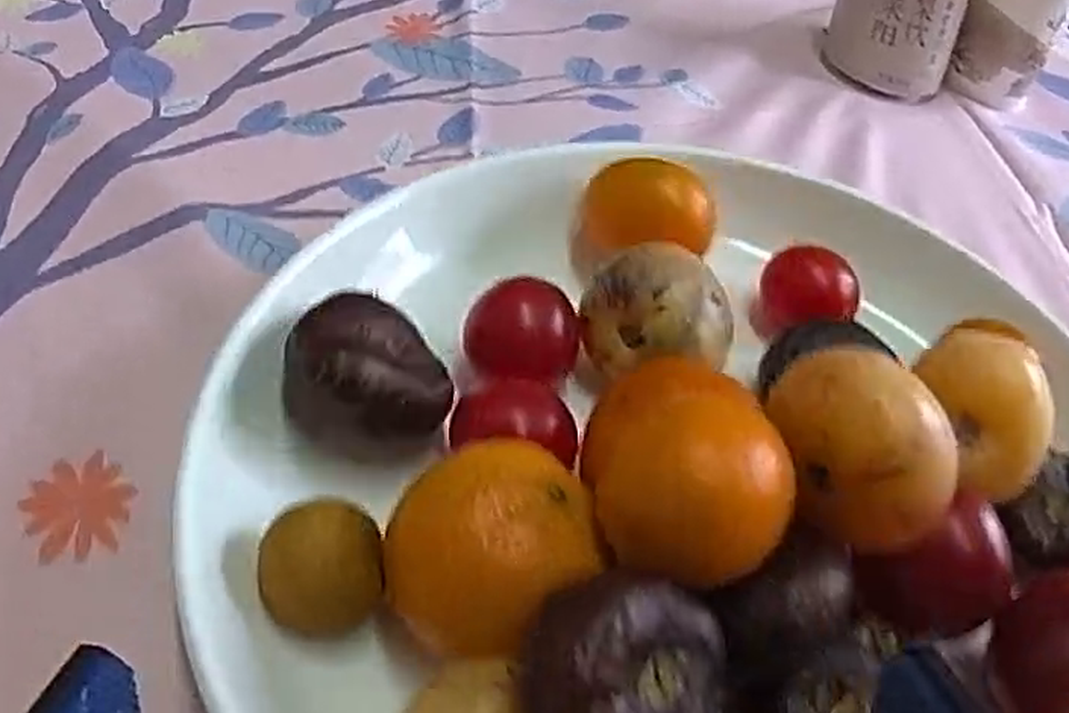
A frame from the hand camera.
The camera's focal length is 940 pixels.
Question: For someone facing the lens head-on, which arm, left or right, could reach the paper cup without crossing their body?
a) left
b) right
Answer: a

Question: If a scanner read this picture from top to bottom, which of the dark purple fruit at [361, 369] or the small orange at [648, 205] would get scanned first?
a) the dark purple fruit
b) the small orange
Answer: b

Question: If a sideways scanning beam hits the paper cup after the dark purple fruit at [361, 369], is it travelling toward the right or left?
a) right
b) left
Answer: a

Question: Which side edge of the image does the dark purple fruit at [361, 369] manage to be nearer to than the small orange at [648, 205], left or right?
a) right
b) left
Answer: b

